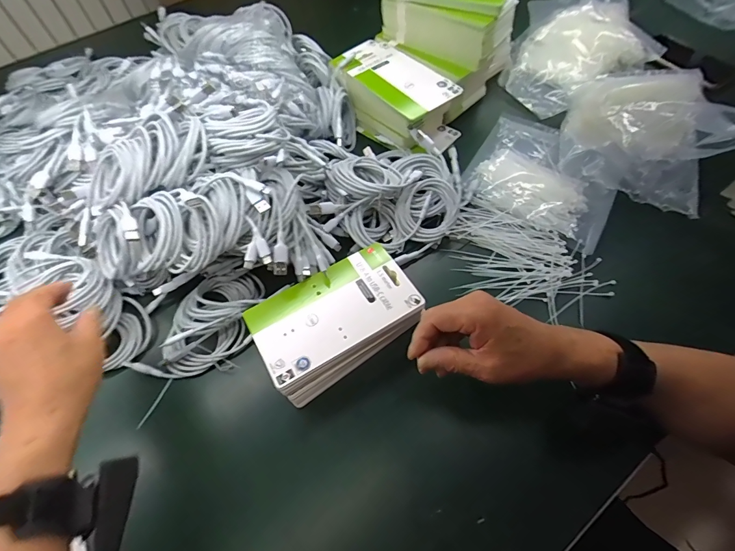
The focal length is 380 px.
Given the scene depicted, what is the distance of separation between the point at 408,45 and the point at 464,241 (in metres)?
0.346

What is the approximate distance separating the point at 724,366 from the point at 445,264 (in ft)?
0.951

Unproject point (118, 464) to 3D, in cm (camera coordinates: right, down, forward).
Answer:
(-20.3, 15.4, 30.9)

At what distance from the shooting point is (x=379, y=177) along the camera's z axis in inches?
21.11

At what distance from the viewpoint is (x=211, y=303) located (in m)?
0.457

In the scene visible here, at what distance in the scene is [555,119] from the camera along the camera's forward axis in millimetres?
613

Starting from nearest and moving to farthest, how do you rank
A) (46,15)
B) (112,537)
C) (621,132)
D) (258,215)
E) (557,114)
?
(112,537) < (258,215) < (621,132) < (557,114) < (46,15)

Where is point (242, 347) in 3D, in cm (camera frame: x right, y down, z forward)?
(-15.1, 8.8, 45.9)

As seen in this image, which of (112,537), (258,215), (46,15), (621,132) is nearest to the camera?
(112,537)

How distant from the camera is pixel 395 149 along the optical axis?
2.009ft

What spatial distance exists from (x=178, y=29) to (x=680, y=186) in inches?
34.69

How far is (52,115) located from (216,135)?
253 millimetres

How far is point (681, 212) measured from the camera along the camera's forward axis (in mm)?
485

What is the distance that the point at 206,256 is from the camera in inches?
16.05

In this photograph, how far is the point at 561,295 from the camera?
0.467 metres

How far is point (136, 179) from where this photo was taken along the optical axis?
0.432m

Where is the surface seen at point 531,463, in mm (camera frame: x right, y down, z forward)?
(179, 205, 413)

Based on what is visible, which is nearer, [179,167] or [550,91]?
[179,167]

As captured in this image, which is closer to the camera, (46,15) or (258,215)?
(258,215)

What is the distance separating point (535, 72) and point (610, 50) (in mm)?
116

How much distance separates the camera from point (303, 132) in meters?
0.574

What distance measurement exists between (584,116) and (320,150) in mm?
383

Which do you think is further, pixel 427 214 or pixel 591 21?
pixel 591 21
